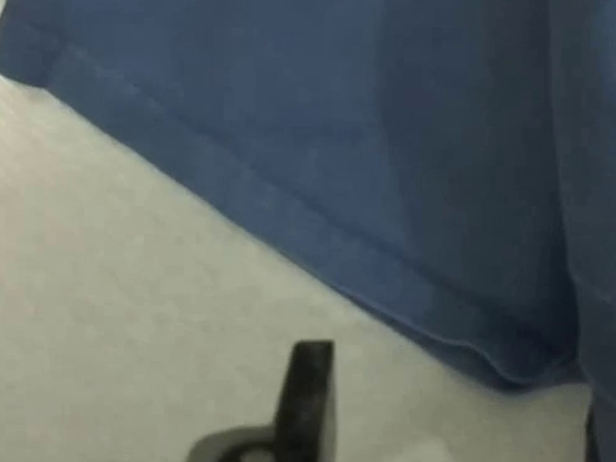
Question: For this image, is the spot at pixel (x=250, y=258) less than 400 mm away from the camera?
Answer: Yes.

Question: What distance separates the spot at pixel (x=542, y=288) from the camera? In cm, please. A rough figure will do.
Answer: 24 cm.

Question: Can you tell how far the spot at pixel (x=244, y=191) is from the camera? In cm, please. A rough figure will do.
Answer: 25 cm.

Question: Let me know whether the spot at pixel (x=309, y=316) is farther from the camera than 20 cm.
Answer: Yes.

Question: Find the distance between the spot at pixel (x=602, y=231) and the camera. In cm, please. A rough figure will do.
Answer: 19 cm.

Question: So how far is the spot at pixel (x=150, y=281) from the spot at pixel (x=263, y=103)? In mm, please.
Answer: 60 mm.

